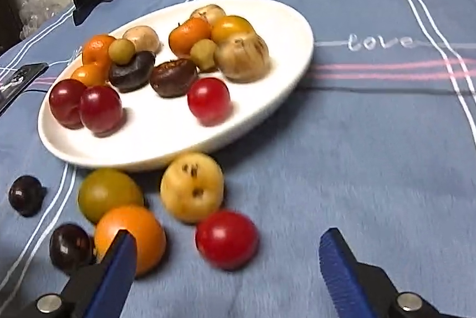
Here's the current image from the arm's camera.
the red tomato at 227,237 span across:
1.1 in
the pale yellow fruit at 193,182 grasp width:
1.4 in
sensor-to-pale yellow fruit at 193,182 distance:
7.2 in
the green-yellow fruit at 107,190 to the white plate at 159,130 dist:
3.2 in
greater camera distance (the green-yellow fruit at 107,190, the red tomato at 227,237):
the green-yellow fruit
